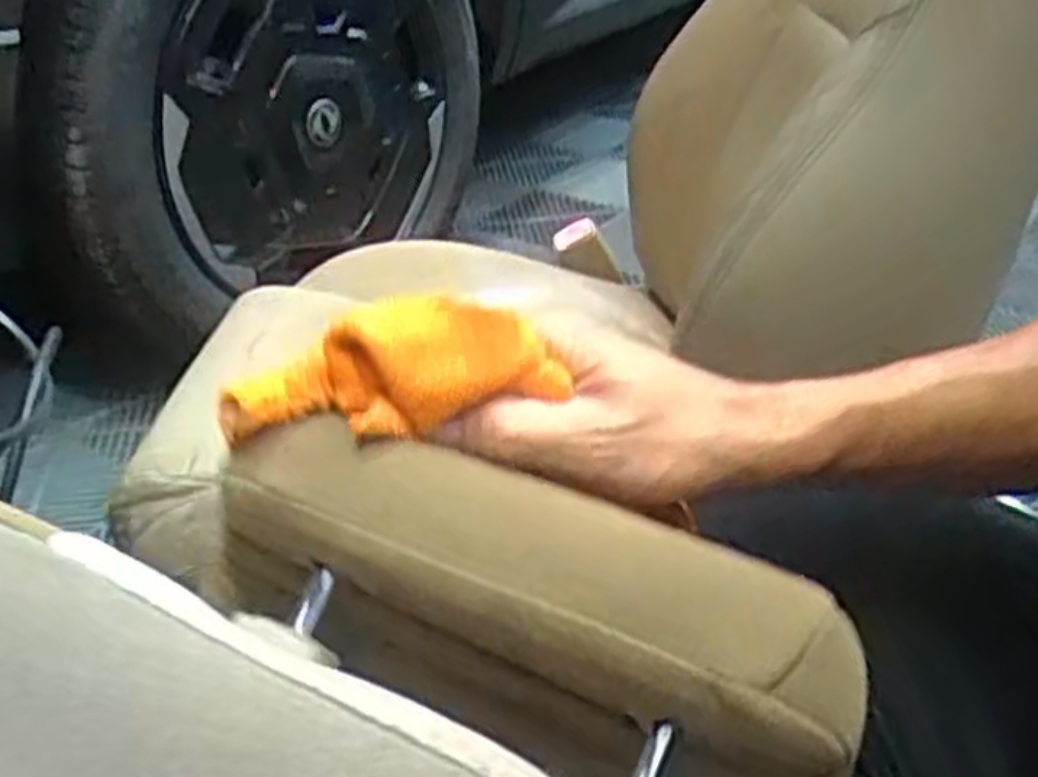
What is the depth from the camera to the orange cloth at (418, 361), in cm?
38.4
